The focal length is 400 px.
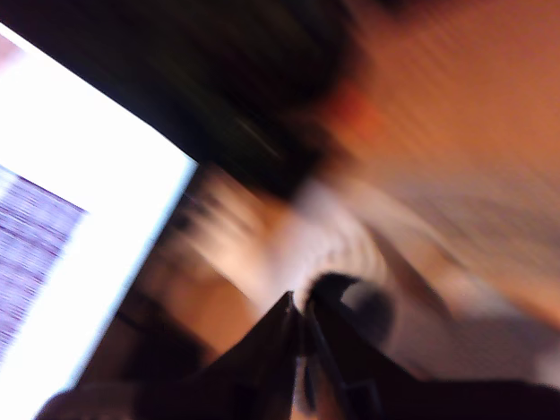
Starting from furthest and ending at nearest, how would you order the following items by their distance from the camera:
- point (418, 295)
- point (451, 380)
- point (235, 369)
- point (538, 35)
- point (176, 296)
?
point (176, 296) > point (538, 35) > point (418, 295) > point (451, 380) > point (235, 369)

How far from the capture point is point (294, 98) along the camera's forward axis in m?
0.513

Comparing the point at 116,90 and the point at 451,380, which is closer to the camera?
the point at 451,380

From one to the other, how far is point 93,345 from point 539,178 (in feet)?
1.233

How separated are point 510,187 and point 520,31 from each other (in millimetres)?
181

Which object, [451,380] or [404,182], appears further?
[404,182]

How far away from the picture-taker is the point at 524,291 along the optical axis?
258 millimetres

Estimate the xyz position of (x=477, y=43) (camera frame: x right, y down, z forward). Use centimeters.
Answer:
(20.2, -17.1, 41.6)

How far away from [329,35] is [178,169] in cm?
25.8

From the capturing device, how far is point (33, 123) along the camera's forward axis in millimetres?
328

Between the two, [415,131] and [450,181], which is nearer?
[450,181]

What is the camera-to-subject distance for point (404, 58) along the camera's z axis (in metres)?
0.479

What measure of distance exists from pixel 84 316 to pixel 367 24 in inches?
19.42

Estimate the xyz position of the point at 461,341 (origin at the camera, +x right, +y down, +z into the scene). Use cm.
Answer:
(11.7, 8.5, 25.9)

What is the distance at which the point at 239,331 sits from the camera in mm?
407

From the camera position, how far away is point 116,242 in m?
0.367

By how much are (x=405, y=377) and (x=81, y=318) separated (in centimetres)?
32.7

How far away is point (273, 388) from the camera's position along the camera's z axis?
8.7cm

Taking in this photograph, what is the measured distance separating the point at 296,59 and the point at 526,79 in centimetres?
25.5

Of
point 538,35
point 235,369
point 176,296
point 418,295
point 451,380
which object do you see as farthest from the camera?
point 176,296

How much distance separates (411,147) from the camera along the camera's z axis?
0.395 m

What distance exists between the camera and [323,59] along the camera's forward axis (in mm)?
516

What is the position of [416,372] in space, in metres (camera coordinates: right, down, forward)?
(0.093, 0.111, 0.276)
